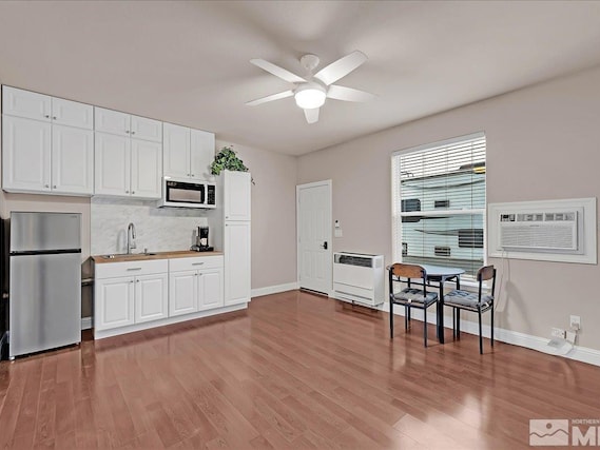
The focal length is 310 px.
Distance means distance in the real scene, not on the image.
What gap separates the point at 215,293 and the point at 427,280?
9.32 ft

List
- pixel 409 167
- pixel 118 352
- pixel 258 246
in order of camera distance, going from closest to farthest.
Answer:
1. pixel 118 352
2. pixel 409 167
3. pixel 258 246

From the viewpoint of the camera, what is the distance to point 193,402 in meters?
2.28

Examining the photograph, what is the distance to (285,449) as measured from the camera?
5.85 feet

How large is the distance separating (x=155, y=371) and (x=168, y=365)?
0.45 ft

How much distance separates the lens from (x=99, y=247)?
159 inches

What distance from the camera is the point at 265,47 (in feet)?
8.30

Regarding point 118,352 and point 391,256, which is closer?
point 118,352

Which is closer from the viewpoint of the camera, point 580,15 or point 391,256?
point 580,15

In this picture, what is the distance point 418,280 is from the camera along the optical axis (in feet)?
14.0

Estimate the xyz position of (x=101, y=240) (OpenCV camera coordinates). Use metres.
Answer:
(-2.59, 0.20, 4.05)

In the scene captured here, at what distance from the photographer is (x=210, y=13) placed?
84.5 inches

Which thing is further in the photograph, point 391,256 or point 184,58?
point 391,256

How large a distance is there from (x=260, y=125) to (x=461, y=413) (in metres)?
3.95

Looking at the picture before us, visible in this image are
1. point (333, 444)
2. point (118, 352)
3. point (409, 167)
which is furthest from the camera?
point (409, 167)

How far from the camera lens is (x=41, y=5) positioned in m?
2.07

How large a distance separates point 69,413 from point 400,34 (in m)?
3.64

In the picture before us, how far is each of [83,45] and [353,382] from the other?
3.50m

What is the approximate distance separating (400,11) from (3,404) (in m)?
3.96

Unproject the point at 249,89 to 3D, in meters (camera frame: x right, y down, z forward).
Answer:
(-0.53, -1.43, 3.25)

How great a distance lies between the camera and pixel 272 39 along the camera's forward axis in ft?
7.93

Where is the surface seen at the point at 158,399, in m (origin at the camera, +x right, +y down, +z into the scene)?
(-1.05, 1.31, 2.31)

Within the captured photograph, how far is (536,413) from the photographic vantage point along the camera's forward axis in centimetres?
210
